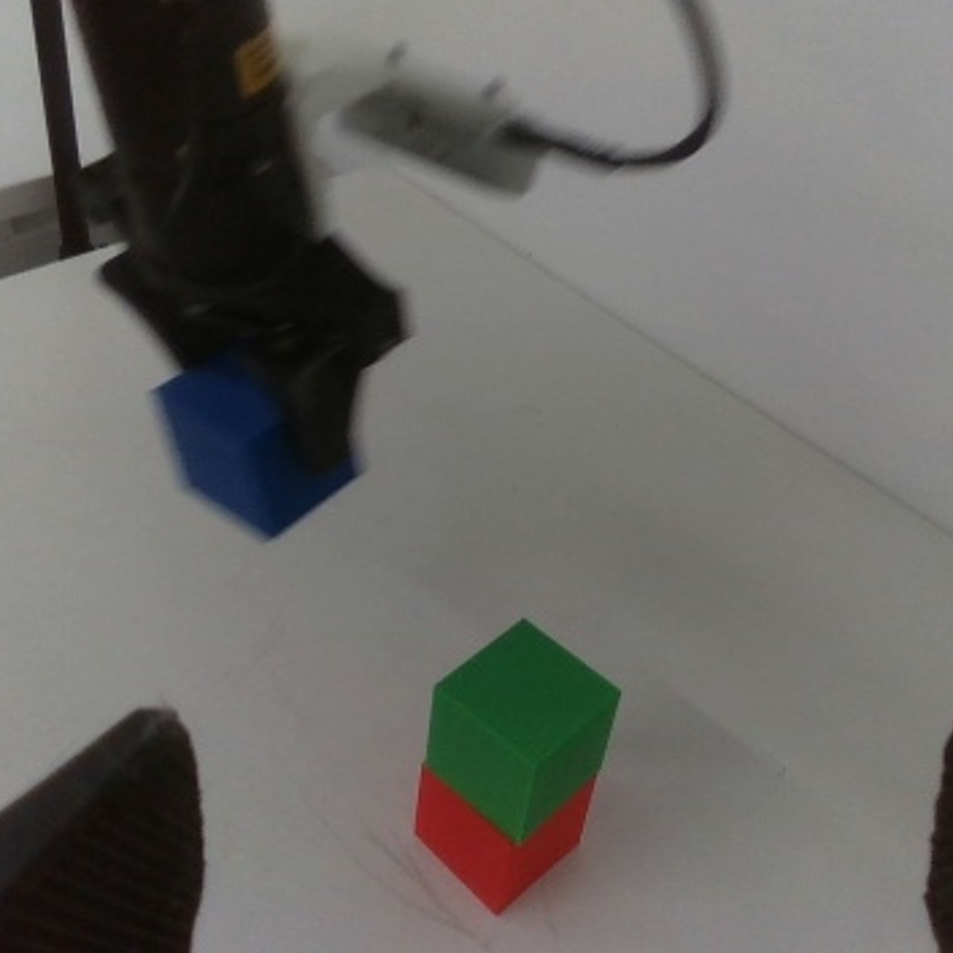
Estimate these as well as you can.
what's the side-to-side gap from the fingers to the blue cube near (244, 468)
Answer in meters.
Roughly 0.095 m left.
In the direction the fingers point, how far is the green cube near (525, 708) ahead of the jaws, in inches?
Roughly 11.2 in.
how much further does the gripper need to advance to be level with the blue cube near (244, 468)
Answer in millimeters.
Still 276 mm.
